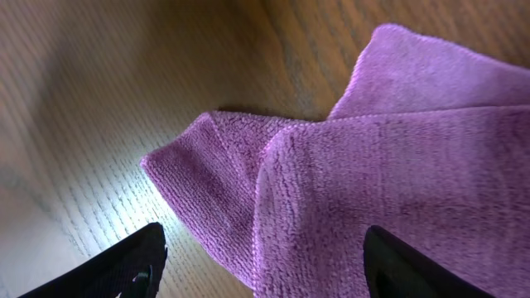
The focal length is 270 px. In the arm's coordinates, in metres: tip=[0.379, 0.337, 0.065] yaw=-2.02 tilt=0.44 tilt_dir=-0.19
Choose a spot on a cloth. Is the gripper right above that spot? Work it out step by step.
Cloth: pixel (278, 185)
Spot straight below the gripper: (272, 216)
Offset right in the image ~ 0.004 m
Offset up in the image ~ 0.015 m
Image right, in the arm's axes = (cos(yaw), sin(yaw)) = (cos(-2.02), sin(-2.02)) = (-0.434, -0.901)
Image up, in the arm's axes = (-sin(yaw), cos(yaw)) = (0.901, -0.434)
Move = offset right * image right + offset up * image up = 0.004 * (-0.434, -0.901) + 0.015 * (0.901, -0.434) = (0.012, -0.010) m
New position = tip + move = (0.379, 0.337) + (0.012, -0.010) = (0.391, 0.327) m
Distance to move = sqrt(0.012**2 + (-0.010)**2) = 0.016 m
Lined up (within 0.02 m)? 0.016 < 0.02, so yes
